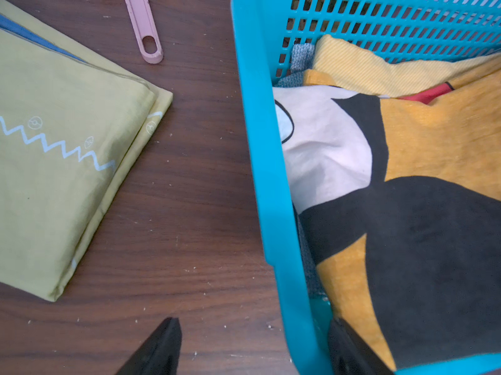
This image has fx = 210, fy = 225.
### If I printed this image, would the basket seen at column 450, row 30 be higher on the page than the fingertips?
yes

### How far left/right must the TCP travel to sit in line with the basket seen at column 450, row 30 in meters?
right by 0.187 m

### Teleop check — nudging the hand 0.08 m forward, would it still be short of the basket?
yes

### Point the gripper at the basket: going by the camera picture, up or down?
up

